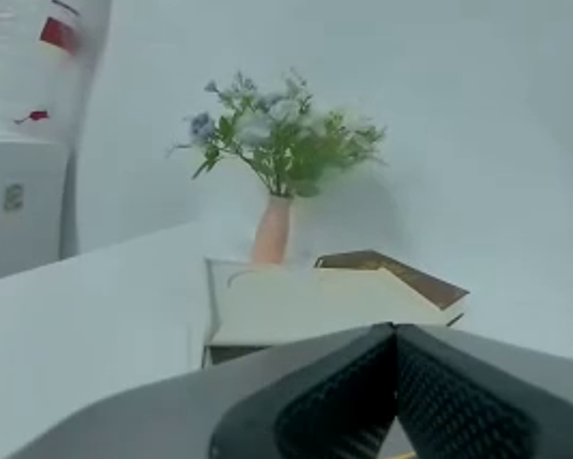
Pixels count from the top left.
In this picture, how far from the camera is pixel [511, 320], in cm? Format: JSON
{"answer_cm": 50.0}
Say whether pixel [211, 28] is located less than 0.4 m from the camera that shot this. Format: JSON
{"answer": false}
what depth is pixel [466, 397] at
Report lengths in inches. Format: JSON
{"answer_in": 2.7}
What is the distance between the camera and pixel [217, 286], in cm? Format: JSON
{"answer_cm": 34.3}
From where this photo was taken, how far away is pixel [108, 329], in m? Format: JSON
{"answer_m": 0.355}
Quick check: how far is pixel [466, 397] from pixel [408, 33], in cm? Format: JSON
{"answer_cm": 69.5}
